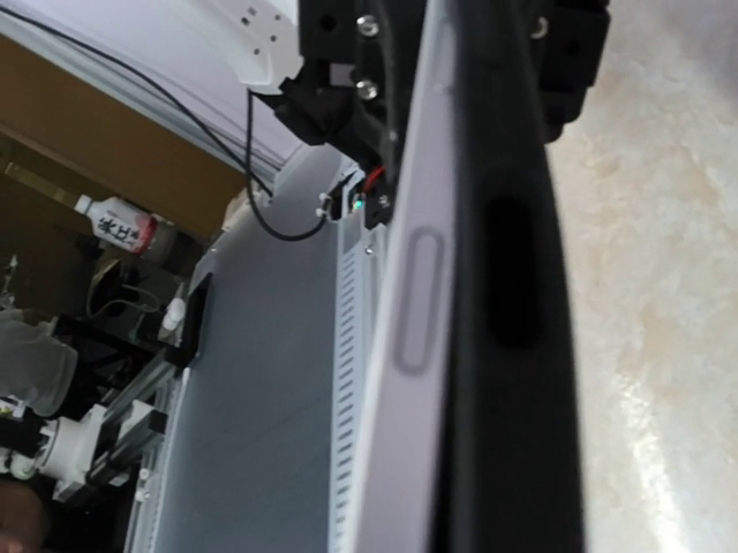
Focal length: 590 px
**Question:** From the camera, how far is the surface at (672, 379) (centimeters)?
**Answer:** 25.3

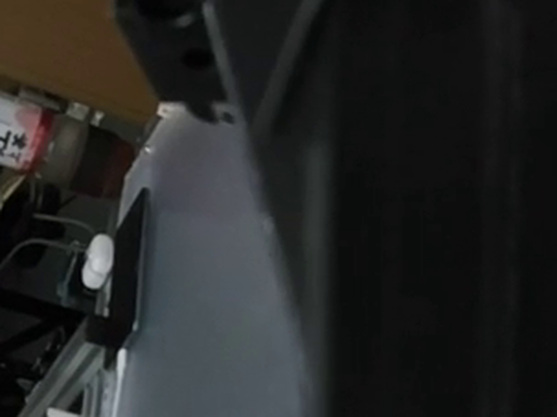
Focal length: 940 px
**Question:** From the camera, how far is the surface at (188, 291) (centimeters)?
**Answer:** 70.6

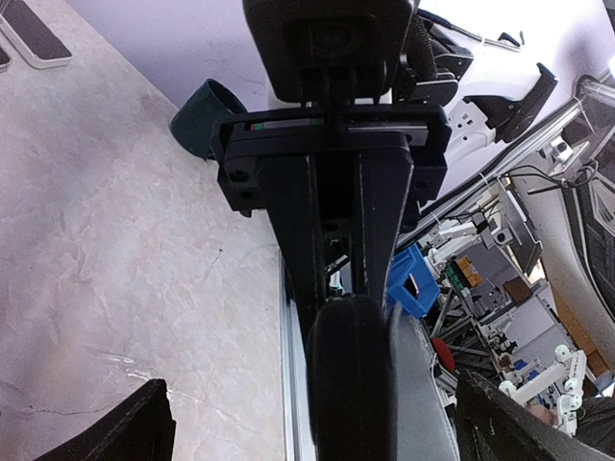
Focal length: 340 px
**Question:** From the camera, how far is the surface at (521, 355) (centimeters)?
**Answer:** 304.9

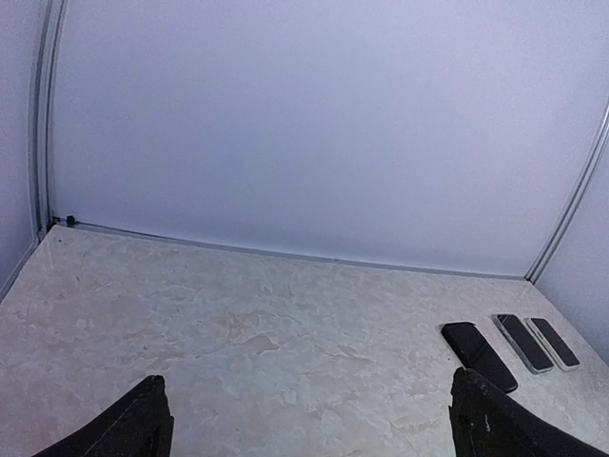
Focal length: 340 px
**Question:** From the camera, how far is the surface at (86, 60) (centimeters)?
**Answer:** 36.1

